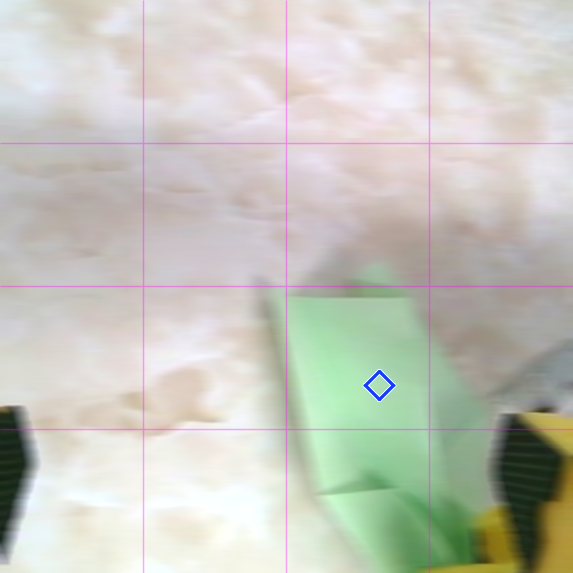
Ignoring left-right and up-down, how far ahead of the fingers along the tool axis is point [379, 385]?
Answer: 0.150 m
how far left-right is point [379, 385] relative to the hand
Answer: 0.057 m right
